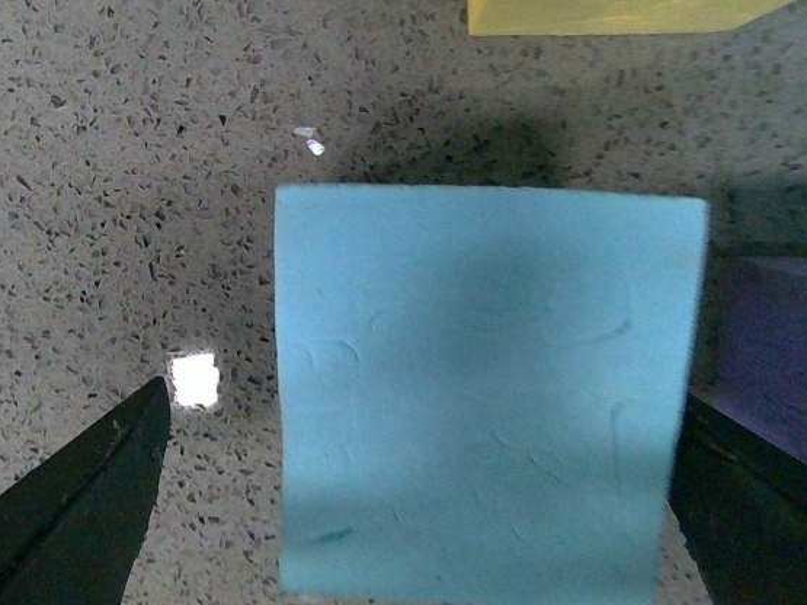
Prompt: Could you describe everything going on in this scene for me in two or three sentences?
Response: A light blue block with small dents and creases on its surface sits between two dark gripper fingers, above a grey speckled surface. Part of a yellow block shows at the top edge, and a purple block is partly visible on the right. A bright patch of light reflects off the surface to the left.

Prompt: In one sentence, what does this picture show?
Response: It shows a close-up view of coloured blocks on a speckled grey surface, with the largest one between two dark gripper fingers.

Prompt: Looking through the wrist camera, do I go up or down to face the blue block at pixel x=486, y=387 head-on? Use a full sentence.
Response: The gripper, to aim squarely at the blue block at pixel x=486, y=387, must move in the image up.

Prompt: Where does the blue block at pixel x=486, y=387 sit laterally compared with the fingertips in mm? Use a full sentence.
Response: The lateral offset of the blue block at pixel x=486, y=387 from the gripper fingertips is 10 millimetres to the right.

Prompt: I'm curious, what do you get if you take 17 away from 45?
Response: 28

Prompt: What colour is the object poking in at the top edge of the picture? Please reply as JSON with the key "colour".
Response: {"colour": "yellow"}

